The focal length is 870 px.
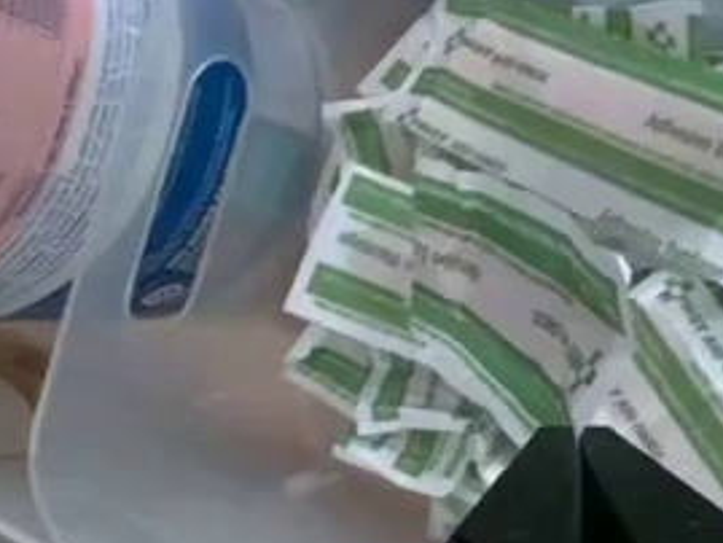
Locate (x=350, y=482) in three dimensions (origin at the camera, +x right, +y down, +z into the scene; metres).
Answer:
(-0.002, 0.055, 0.227)

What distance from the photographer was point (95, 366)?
18.1cm

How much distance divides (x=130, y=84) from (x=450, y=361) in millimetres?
77

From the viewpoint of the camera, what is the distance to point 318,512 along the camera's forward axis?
221 mm

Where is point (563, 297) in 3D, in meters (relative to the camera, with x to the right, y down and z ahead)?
(0.038, 0.005, 0.160)

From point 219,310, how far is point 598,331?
90 mm

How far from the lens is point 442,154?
0.181m

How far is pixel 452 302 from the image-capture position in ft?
0.569

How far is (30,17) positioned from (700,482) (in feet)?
0.440

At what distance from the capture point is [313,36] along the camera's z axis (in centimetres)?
19.5

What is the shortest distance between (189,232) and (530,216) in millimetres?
72

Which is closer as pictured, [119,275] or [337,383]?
[119,275]

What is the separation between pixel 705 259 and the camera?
0.148 metres

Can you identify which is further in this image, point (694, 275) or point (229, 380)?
point (229, 380)

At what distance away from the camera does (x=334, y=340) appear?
0.213 m

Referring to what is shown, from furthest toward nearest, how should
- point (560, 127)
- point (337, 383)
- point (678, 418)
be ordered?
point (337, 383)
point (560, 127)
point (678, 418)

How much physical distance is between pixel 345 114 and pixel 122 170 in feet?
0.158

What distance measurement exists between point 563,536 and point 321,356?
0.147 m

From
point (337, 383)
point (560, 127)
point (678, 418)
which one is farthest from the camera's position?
point (337, 383)

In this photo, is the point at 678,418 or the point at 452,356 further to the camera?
the point at 452,356

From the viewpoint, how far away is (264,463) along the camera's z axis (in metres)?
0.223

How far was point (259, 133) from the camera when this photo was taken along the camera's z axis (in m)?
0.197

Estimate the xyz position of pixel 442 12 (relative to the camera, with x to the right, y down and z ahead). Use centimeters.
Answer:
(1.7, -5.4, 18.3)
